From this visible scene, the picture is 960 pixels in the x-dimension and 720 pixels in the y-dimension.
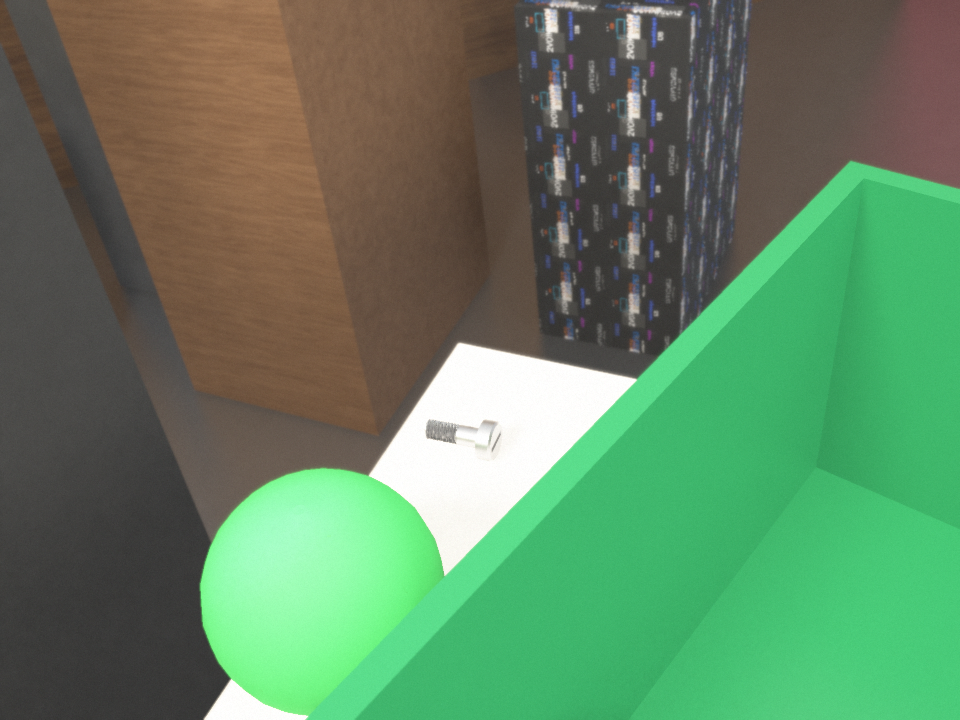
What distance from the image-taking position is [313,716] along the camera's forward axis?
174mm

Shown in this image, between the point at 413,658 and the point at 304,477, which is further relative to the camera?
the point at 304,477

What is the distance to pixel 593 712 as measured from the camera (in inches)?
10.53

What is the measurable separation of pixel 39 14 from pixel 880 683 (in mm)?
1824

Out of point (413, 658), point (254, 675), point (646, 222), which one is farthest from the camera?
point (646, 222)

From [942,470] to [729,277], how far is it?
168.9 centimetres

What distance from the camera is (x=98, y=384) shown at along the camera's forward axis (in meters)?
0.549

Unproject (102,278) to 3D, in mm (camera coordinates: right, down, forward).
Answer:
(-811, -175, 2186)

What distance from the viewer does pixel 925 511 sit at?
1.110 ft

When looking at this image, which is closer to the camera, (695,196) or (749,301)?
(749,301)

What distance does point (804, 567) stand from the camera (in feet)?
1.075

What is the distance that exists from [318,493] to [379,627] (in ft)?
0.132

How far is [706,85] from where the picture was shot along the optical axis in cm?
156.5

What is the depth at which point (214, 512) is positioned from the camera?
1.633 meters

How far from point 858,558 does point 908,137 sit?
221.3 centimetres

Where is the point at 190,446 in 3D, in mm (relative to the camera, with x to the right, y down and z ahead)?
(-500, 149, 1757)

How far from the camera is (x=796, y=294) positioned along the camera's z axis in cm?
27.5
